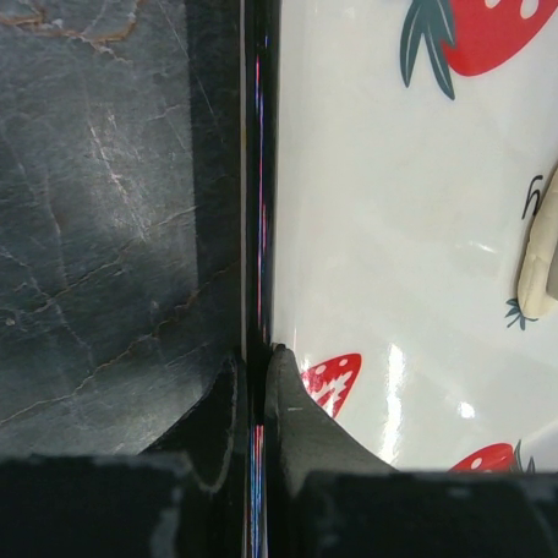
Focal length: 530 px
**Which direction, left or right, aligns the end effector with the strawberry-print tray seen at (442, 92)?
1) right
2) left**
1

**How much distance separates the camera from the strawberry-print tray?
1) 150 millimetres
2) 257 millimetres
3) 751 millimetres
4) 439 millimetres**
1

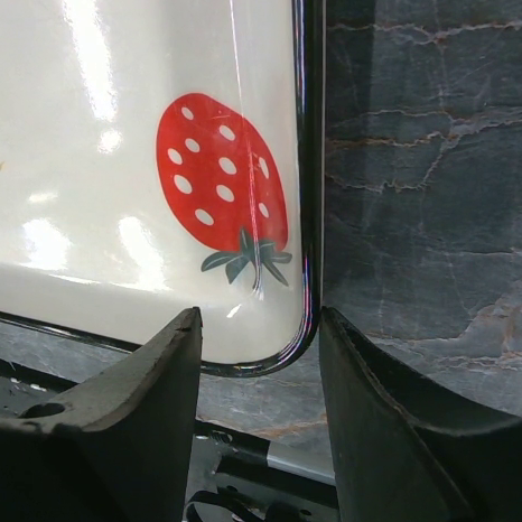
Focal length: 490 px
**Which direction, left or right, aligns the end effector with the strawberry-print tray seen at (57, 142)?
1) left
2) right**
1

**How much distance separates the camera from the strawberry-print tray?
1) 215 millimetres
2) 152 millimetres**
2

